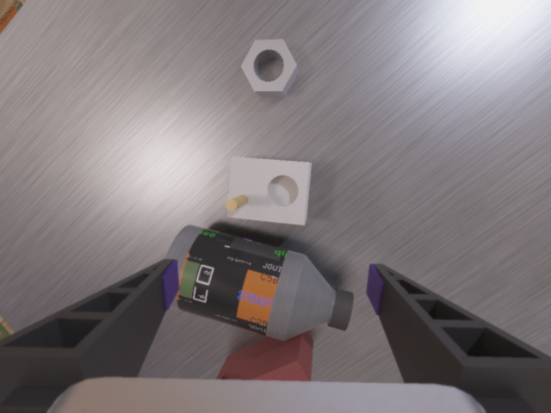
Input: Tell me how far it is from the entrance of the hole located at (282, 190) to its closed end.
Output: 0.4 in
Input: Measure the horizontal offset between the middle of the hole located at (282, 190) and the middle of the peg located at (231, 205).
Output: 1.3 in
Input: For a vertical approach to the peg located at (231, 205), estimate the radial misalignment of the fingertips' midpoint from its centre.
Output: 1.8 in
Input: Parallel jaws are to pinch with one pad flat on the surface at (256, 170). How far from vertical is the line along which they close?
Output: 0 degrees
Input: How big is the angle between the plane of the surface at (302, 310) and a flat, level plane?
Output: 38 degrees
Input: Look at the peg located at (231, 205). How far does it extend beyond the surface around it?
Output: 1.3 in
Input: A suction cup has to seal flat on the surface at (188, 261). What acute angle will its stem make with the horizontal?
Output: 61 degrees
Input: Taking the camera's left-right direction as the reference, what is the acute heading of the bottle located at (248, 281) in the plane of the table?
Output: 13 degrees
